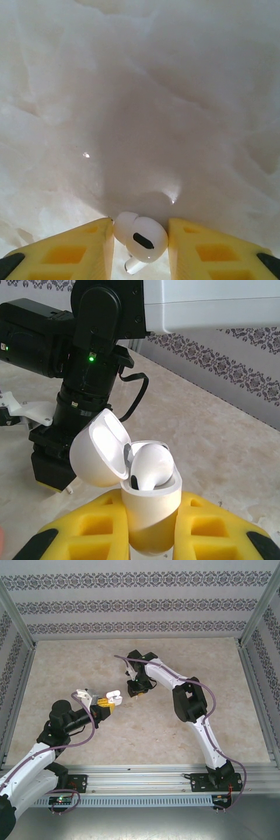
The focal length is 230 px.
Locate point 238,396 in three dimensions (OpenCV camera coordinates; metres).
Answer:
(0.330, -0.077, 0.751)

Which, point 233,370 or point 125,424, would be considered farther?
point 233,370

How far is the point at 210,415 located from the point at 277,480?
0.228 meters

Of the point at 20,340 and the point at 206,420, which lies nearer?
the point at 20,340

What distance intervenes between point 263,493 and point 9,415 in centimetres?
44.0

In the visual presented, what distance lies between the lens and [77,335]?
20.7cm

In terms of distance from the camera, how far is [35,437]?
25.3 centimetres

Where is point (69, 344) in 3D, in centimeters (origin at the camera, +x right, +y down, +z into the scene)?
(-7.3, -8.0, 24.4)

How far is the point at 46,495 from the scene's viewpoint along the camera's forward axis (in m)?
0.318

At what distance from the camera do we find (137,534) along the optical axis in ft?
0.246

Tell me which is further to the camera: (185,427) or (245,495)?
(185,427)

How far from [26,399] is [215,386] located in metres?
0.591

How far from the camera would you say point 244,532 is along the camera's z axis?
0.060 m

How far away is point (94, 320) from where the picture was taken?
0.196 m

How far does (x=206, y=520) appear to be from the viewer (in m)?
0.069

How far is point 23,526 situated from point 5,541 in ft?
0.073

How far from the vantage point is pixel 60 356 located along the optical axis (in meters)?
0.245

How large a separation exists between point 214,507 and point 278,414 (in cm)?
74.0

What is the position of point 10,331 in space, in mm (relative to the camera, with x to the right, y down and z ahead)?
(-129, -88, 233)

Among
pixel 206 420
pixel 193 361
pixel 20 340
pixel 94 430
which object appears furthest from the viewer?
pixel 193 361

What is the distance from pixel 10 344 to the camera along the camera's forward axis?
23.5 cm

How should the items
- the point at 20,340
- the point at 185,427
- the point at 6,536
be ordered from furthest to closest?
the point at 185,427 > the point at 6,536 > the point at 20,340

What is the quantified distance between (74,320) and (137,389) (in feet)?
1.351
